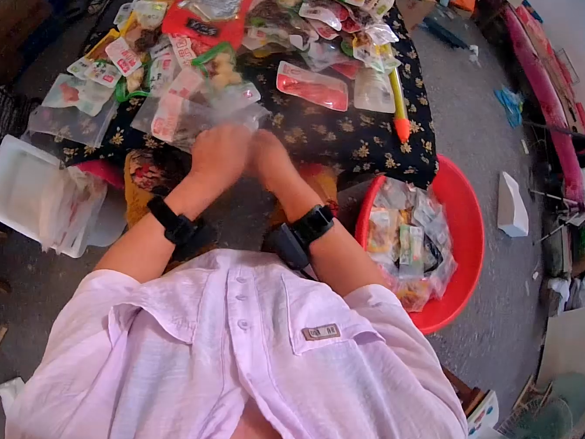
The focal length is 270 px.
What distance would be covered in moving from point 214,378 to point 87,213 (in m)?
0.557

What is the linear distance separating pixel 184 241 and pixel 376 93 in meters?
0.442

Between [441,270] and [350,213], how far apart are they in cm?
47.1

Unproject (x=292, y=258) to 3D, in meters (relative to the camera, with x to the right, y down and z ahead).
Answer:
(0.001, 0.053, 0.367)

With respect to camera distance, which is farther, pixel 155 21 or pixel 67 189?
pixel 67 189

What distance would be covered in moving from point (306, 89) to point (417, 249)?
2.402ft

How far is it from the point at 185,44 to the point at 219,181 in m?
0.271

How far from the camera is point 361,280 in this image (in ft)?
1.149

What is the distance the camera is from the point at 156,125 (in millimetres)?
378

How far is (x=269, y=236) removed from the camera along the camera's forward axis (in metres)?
0.370

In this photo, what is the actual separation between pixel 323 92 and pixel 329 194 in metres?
0.193

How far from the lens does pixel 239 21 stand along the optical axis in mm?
384

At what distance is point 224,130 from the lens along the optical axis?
1.126 feet

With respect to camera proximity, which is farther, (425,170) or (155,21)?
(425,170)

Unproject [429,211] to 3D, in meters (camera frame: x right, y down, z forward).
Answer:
(0.552, -0.028, 0.971)

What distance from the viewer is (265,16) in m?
0.389

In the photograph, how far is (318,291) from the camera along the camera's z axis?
28.9 cm

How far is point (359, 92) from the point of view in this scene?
479 mm

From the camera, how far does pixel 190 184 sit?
0.320 metres

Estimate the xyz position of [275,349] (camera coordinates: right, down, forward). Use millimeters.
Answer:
(-11, 110, 206)
